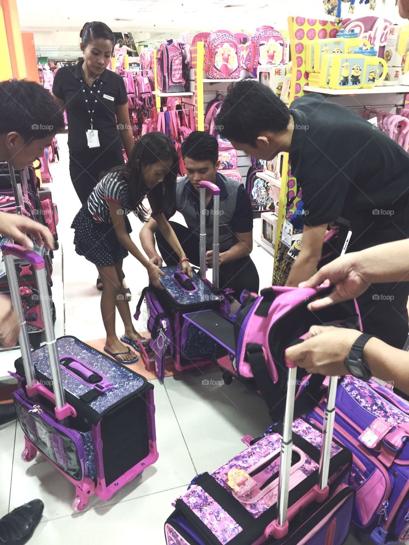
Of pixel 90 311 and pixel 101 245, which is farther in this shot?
pixel 90 311

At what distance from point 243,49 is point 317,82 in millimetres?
2360

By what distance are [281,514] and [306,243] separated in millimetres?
1003

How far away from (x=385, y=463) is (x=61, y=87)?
9.38ft

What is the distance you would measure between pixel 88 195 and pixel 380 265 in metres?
2.50

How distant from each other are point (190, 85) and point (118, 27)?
534 inches

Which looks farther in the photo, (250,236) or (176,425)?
(250,236)

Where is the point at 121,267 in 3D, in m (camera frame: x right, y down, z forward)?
(-0.50, -0.03, 2.66)

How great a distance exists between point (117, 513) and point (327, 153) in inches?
62.5

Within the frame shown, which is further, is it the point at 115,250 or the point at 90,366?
the point at 115,250

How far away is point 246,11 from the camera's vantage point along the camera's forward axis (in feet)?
43.2

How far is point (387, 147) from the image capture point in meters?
1.75

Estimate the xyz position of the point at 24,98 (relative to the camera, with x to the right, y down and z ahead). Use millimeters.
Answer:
(-641, -621, 1584)

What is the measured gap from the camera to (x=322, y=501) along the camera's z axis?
1.36 m

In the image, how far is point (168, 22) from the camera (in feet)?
50.2

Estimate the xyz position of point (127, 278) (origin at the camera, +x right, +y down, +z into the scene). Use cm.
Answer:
(-65, 5, 375)

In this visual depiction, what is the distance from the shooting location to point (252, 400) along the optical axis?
225cm

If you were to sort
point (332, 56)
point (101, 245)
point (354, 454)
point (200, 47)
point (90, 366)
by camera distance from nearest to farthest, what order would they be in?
point (354, 454)
point (90, 366)
point (101, 245)
point (332, 56)
point (200, 47)

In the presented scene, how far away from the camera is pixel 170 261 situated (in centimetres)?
289

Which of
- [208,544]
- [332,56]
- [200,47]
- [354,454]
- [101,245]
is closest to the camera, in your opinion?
[208,544]

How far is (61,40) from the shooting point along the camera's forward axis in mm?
19016

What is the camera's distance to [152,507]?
171 centimetres

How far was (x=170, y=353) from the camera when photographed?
2514mm
